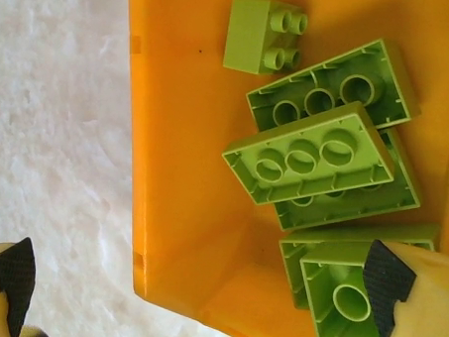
Input: Suppose a fan blew on the lime green brick at (368,75) from the side that faces away from the centre of the picture. Which way would it get pushed, left or right?
Output: left
Input: If a cover slid in from the right edge of the image, would the lime green brick at (368,75) be hidden before or after the lime green lego at (267,29)?
Output: before
